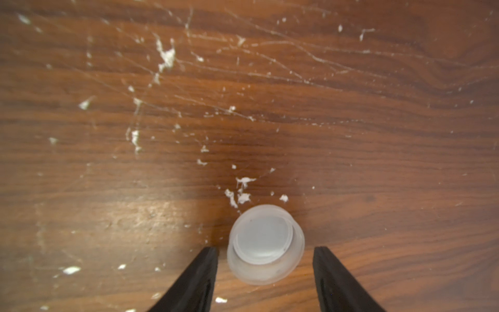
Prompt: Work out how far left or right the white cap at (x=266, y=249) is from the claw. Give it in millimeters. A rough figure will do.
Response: 4 mm to the right

